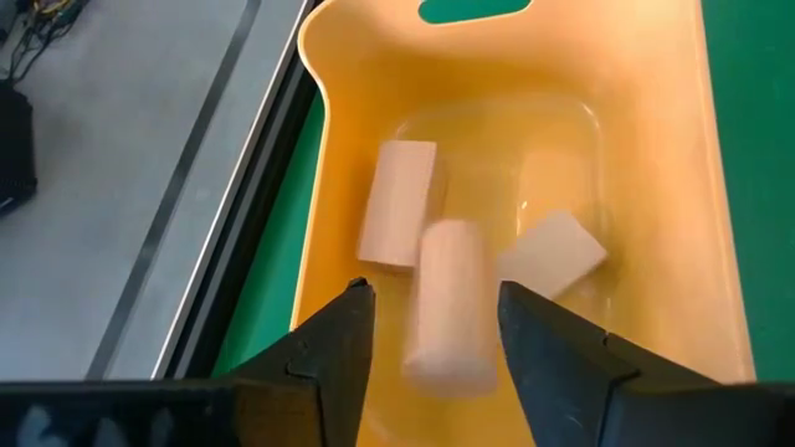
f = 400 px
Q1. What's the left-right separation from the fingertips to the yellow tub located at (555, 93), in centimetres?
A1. About 7.0 cm right.

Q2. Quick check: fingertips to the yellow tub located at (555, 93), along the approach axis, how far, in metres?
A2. 0.126 m forward.

